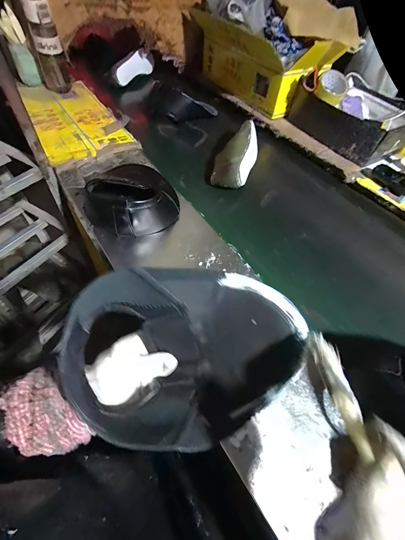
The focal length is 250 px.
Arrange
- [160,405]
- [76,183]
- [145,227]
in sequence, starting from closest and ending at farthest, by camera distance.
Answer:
[160,405]
[145,227]
[76,183]

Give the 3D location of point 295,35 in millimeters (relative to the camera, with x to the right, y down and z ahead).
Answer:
(253, -637, 667)

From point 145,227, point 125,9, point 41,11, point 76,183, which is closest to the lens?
point 145,227

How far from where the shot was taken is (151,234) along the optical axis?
49.4 cm

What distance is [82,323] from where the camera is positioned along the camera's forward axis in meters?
0.277

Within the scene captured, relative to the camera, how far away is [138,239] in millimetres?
487

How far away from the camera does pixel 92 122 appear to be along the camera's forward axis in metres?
0.709

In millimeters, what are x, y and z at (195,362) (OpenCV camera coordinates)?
(-8, 113, 302)

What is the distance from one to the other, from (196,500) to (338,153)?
891 millimetres

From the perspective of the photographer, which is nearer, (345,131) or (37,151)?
(37,151)

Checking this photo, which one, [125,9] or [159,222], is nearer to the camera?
[159,222]

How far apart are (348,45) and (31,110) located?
0.929 meters

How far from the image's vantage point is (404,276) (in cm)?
61.8

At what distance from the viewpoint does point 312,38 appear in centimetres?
66.9

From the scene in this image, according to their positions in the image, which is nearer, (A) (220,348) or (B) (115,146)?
(A) (220,348)

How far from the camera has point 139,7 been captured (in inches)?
31.33

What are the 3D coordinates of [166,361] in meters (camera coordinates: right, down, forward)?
(-0.044, 0.113, 0.303)

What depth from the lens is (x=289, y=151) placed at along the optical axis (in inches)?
30.40

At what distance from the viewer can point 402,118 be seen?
69.6cm

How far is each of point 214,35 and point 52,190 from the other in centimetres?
83.1

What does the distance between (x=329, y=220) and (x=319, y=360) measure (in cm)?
58.3

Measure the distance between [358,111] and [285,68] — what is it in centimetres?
26.1

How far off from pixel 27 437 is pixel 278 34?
1.007 metres
